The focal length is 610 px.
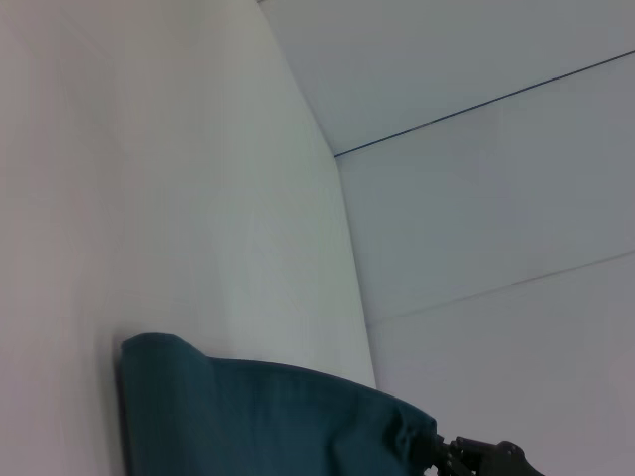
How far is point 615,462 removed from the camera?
78.6 cm

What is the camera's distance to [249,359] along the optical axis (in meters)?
0.484

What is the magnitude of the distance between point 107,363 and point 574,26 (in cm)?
99.2

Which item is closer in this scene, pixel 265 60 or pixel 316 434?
pixel 316 434

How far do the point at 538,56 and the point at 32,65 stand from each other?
94.6cm

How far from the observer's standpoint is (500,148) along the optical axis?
108.5 centimetres

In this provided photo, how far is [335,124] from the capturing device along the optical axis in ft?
3.760

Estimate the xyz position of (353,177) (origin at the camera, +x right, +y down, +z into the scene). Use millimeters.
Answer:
(70, -117, 1183)

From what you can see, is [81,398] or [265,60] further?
[265,60]

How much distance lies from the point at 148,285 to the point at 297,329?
28.4 cm

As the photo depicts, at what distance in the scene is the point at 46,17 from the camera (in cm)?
35.2

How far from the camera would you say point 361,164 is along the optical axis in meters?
1.188

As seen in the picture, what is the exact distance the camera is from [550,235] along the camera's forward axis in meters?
0.971

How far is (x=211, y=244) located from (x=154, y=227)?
8.8cm

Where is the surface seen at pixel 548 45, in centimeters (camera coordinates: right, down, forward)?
(39.3, -32.7, 105.8)

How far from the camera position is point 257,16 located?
89.7 cm

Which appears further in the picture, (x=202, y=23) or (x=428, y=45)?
(x=428, y=45)
